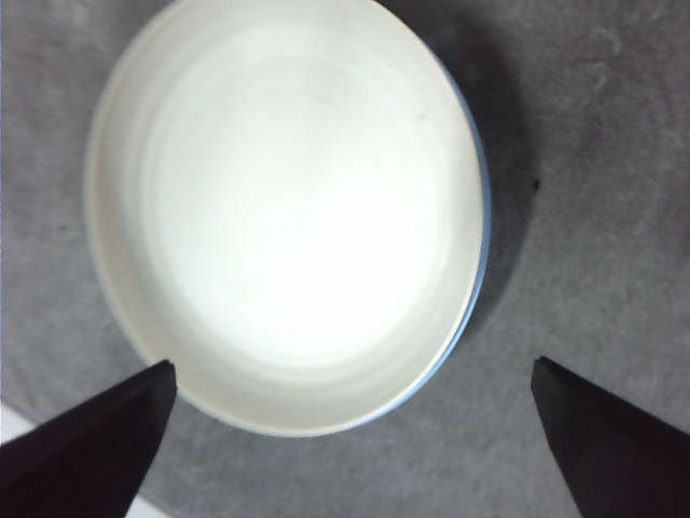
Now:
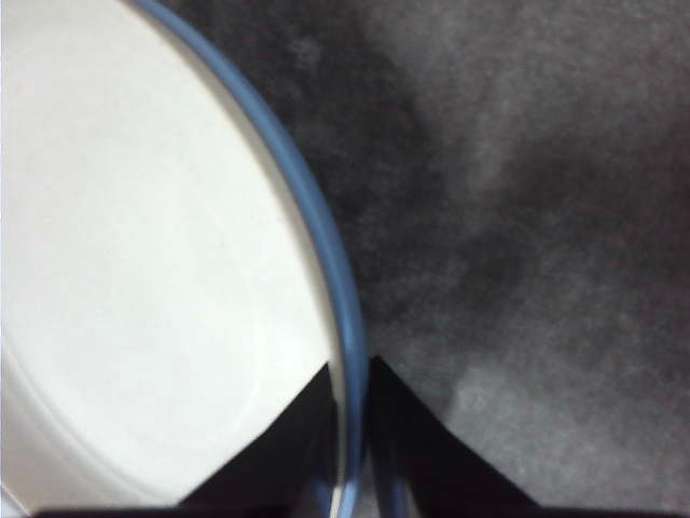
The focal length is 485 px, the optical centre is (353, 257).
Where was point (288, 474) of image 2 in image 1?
on the gripper
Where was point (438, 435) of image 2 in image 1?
on the gripper
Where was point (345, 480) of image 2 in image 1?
moved
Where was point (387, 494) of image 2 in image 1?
on the gripper
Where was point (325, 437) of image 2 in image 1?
on the gripper
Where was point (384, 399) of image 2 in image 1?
on the gripper
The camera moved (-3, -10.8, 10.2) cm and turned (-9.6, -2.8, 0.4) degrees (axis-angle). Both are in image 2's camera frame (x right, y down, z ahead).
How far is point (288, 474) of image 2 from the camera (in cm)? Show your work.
Same point in image 1: it moves with the camera, so can't triangulate
Depth ≈ 7.3 cm
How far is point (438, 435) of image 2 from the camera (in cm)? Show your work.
Same point in image 1: it moves with the camera, so can't triangulate
Depth ≈ 8.4 cm
